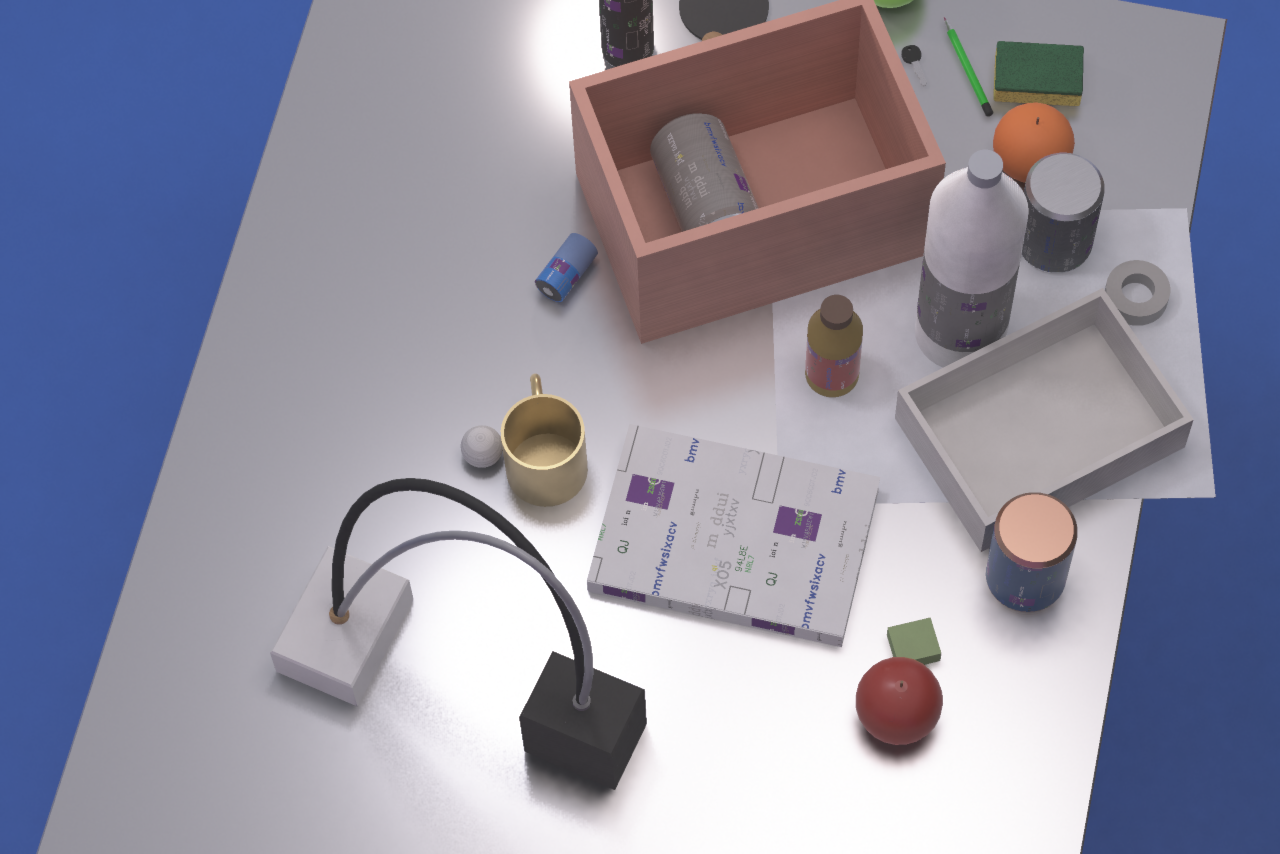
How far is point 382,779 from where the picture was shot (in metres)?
2.82

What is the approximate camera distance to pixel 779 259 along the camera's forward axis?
116.05 inches

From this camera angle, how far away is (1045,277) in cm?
302.8

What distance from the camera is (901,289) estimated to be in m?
3.02

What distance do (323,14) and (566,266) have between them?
1.316ft

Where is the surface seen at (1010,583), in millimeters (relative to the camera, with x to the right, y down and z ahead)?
(334, 141, 2828)

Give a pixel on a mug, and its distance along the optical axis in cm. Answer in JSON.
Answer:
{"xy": [544, 448], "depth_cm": 295.6}

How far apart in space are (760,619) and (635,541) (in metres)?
0.14

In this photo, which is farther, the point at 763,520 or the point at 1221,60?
the point at 1221,60

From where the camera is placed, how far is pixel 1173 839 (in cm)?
354.1

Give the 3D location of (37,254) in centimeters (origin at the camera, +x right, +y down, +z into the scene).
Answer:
(-74.9, -21.4, 390.3)

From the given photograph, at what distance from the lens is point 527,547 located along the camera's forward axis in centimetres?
263.9

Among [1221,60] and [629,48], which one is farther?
[1221,60]

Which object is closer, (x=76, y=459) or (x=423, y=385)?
(x=423, y=385)

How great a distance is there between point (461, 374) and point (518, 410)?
119mm

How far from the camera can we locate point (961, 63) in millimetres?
3130

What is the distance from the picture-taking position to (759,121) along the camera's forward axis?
3.10 meters

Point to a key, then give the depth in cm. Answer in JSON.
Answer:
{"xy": [914, 60], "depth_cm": 313.4}

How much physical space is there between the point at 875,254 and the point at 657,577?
0.39 metres
